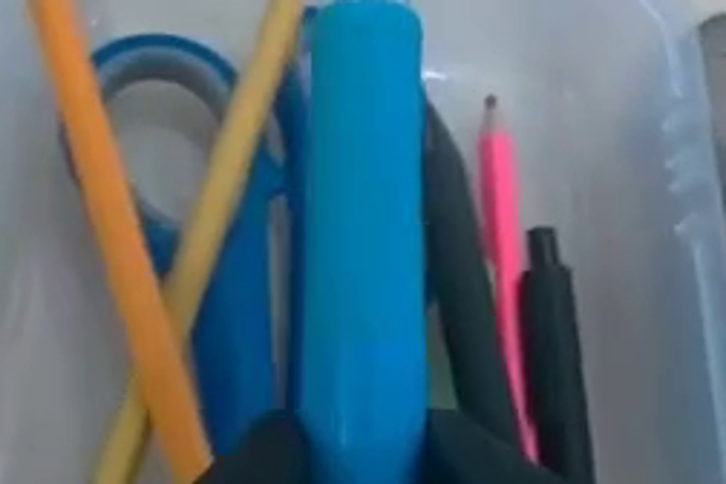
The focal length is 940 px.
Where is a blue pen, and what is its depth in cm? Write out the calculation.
Location: (358, 312)
Edges: (298, 344), (424, 344)
Span in pixels = 424 - 298 = 126 px
Physical span ≈ 1.4 cm
Distance from the camera = focal length · physical span / span in pixels = 940 · 1.4 / 126 = 10.4 cm
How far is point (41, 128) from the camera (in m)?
0.18
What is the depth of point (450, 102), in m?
0.20
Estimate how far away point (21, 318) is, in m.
0.17
